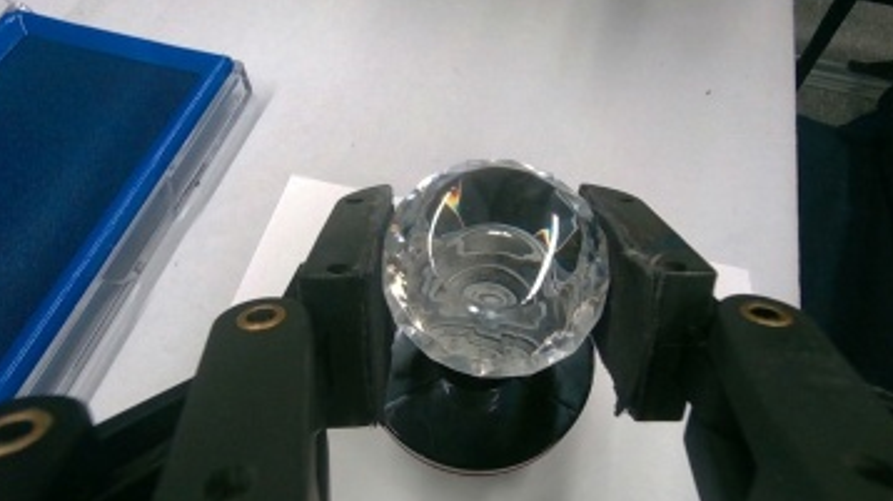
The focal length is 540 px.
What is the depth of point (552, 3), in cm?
22.2
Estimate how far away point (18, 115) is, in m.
0.17
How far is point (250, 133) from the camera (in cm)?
18.6
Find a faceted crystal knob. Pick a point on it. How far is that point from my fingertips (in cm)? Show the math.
Where the fingertips would meet: pixel (481, 243), depth: about 10.8 cm
Faceted crystal knob: pixel (495, 248), depth: about 9.2 cm
Forward = object depth - fingertip depth = 9.2 - 10.8 = -1.6 cm
Right of the fingertips: about 0.2 cm
Down from the fingertips: about 0.1 cm
Distance = sqrt(forward^2 + right^2 + down^2) = sqrt((-1.6)^2 + 0.2^2 + 0.1^2) = 1.6 cm
